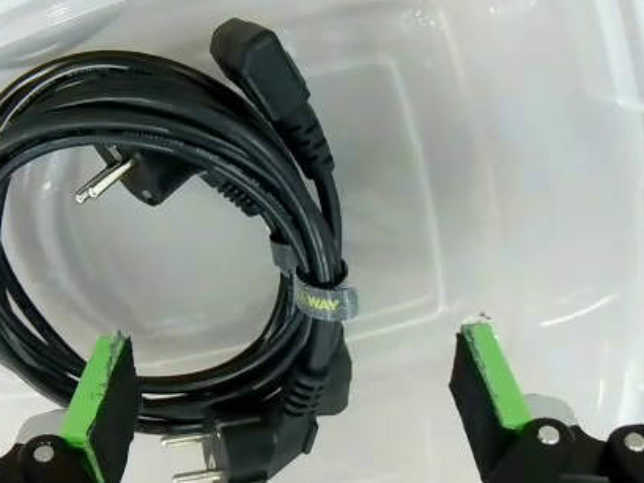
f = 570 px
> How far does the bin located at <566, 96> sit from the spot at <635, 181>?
About 114 mm
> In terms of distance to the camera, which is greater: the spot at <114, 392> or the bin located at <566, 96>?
The bin located at <566, 96>
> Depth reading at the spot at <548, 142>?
About 235 mm
